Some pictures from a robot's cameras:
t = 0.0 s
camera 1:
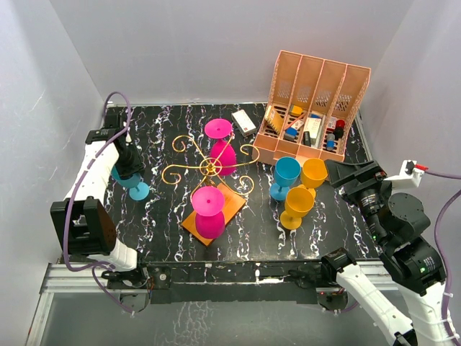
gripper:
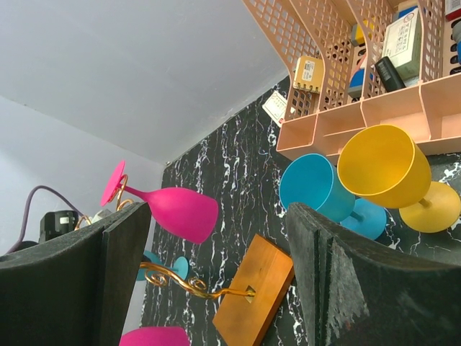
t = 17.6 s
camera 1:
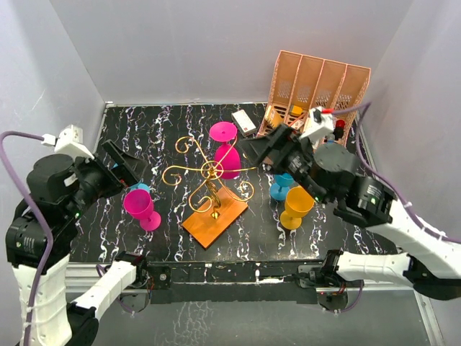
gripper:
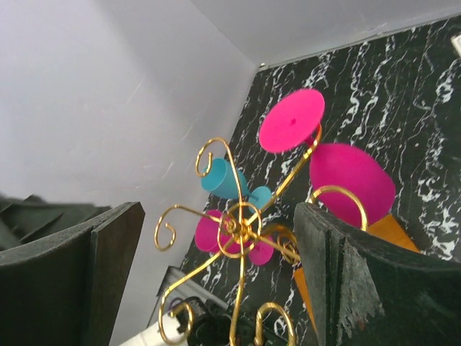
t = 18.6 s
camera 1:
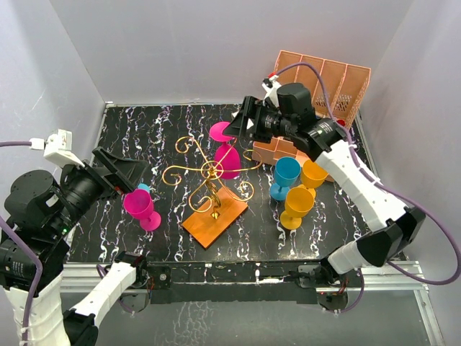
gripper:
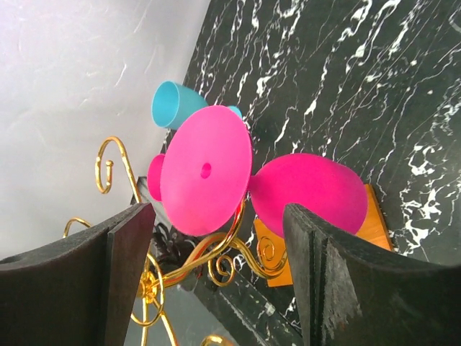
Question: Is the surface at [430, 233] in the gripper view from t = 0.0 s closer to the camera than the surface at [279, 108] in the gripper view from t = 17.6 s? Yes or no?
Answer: no

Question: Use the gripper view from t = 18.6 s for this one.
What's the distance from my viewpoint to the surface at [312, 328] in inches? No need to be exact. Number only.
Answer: 4

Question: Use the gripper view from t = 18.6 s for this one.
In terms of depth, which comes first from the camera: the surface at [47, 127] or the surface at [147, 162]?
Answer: surface at [47, 127]

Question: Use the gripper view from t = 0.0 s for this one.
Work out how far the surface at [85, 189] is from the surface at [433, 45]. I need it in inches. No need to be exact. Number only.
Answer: 39

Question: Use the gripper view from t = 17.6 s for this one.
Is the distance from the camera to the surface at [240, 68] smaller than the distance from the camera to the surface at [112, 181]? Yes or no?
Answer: no

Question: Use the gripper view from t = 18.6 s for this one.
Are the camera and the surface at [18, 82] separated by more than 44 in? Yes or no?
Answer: no

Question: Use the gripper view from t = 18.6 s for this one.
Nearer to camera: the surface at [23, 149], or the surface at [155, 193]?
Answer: surface at [155, 193]

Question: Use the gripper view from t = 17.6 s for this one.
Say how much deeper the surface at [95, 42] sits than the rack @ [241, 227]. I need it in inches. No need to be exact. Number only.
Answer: 15

